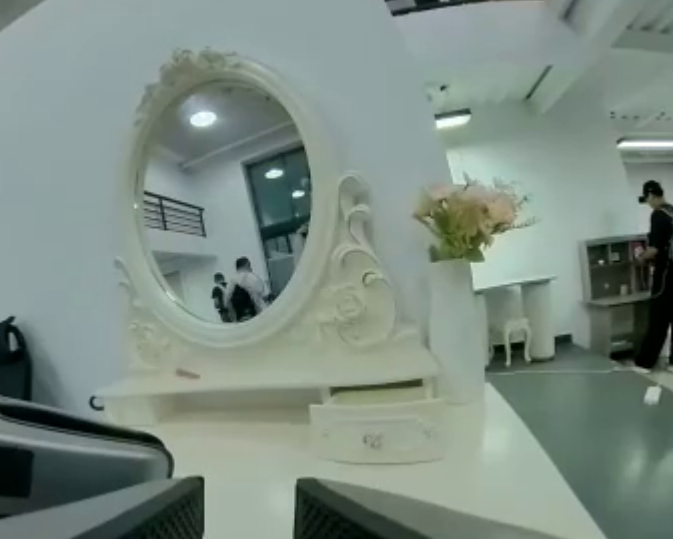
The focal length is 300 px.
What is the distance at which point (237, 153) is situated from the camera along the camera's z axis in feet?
2.15

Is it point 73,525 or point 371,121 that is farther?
point 371,121

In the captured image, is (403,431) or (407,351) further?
(407,351)

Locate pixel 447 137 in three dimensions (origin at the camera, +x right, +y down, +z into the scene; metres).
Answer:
(1.135, -1.323, 3.081)

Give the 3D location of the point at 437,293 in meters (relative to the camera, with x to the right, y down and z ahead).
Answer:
(0.173, 0.037, 0.529)

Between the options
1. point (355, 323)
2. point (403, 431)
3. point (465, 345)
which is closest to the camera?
point (403, 431)

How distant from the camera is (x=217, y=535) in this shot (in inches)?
8.86

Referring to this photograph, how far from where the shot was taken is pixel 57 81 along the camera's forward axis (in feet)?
2.48

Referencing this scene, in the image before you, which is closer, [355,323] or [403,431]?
[403,431]

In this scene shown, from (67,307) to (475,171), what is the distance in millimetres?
3401

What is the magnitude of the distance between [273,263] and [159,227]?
0.34m

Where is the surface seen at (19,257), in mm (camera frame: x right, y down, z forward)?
(-1199, -114, 781)

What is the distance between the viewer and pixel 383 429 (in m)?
0.34

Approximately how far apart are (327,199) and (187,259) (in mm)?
377

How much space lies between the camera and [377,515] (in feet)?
0.23

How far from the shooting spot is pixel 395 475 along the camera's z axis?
0.32 m

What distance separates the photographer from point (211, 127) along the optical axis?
2.178 feet

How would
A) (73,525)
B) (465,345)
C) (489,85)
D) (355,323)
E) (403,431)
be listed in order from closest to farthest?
(73,525), (403,431), (465,345), (355,323), (489,85)

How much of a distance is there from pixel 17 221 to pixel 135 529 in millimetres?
1417

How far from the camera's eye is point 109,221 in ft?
2.27

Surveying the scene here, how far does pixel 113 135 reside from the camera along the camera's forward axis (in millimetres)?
696

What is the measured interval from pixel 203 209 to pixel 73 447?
69.0cm

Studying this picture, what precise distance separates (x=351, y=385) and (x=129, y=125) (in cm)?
85.3
